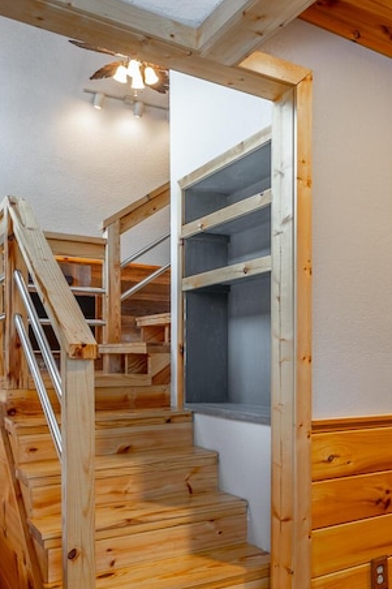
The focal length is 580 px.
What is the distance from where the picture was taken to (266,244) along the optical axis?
2890 mm

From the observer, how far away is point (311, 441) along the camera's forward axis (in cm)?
202

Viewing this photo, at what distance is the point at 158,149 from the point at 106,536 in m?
5.94

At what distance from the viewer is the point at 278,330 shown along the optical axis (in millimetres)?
2100

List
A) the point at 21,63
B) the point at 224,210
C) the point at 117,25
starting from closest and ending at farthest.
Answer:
the point at 117,25 < the point at 224,210 < the point at 21,63

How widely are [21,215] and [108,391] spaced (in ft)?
3.36

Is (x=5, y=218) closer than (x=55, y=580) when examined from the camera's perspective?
No

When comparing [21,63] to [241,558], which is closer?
[241,558]

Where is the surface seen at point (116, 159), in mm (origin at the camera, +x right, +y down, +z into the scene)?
(-878, -1534, 7152)

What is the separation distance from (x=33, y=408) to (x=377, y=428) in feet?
5.07

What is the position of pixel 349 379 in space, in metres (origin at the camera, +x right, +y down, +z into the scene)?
(0.60, 0.33, 2.17)

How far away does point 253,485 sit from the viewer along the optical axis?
2.32m

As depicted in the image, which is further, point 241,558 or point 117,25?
point 241,558

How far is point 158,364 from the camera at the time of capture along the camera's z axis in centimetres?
324

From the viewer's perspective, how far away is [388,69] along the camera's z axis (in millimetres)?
2409

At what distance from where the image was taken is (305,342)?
2.03 m

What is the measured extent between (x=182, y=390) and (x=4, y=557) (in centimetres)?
110

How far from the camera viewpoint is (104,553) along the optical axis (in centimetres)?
202

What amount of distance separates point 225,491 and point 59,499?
0.71 m

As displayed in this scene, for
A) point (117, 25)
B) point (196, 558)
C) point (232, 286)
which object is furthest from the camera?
point (232, 286)

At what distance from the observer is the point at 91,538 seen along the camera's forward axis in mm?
1780

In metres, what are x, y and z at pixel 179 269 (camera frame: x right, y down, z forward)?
(-0.07, -0.12, 3.07)

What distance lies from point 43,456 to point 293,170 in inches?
60.3
